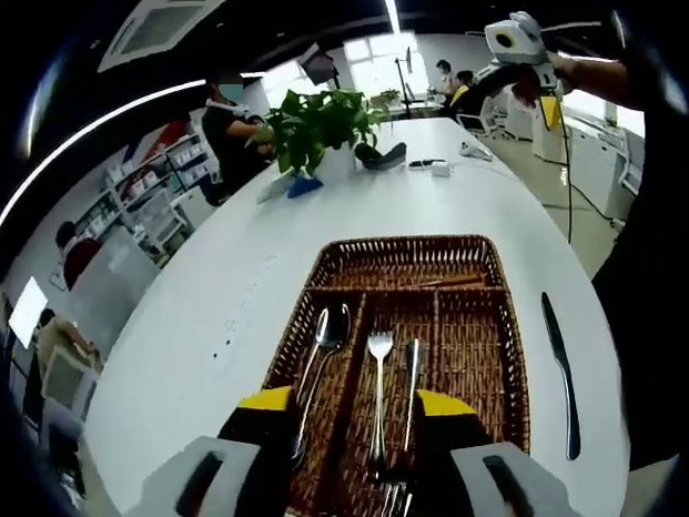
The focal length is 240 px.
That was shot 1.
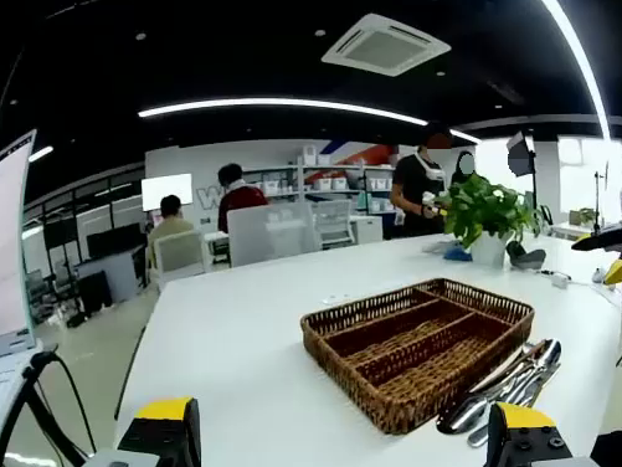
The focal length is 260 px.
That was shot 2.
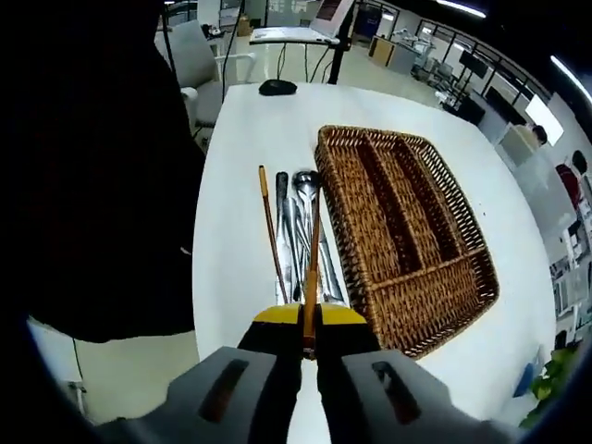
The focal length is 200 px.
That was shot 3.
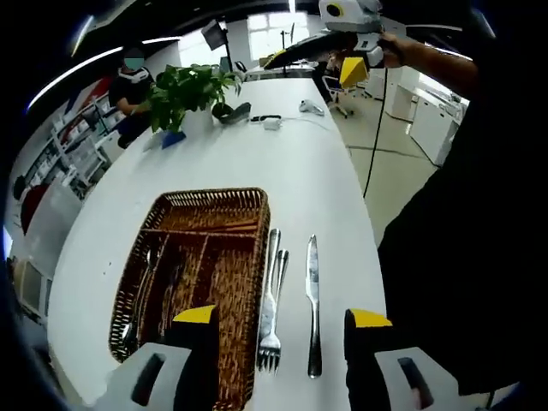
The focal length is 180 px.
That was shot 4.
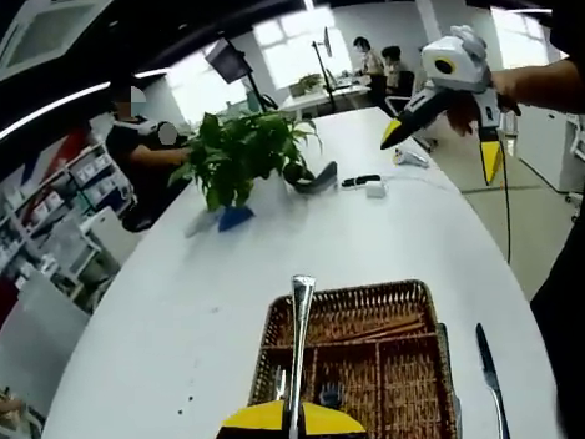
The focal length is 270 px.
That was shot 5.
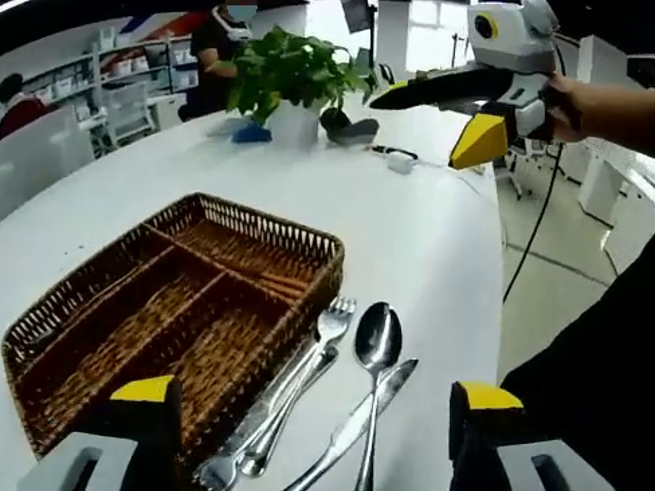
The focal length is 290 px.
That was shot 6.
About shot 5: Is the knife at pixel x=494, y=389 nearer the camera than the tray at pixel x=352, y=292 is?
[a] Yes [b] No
a

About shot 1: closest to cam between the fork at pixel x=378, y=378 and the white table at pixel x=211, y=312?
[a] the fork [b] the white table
a

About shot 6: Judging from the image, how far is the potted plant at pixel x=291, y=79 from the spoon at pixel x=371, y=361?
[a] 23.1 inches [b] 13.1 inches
a

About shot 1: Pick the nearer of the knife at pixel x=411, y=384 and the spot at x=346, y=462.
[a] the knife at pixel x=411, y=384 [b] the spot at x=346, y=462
b

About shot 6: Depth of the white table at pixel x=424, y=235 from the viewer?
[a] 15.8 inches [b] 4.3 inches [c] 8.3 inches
a

